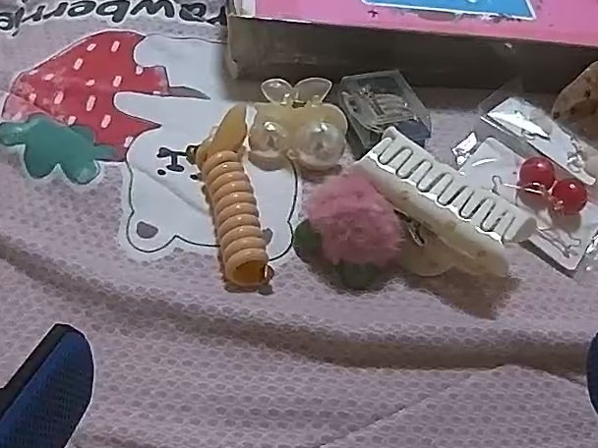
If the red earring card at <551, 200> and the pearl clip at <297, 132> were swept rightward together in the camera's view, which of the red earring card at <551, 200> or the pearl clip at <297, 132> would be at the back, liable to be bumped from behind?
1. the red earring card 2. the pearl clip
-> 2
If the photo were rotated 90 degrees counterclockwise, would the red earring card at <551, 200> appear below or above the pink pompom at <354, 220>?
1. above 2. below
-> 1
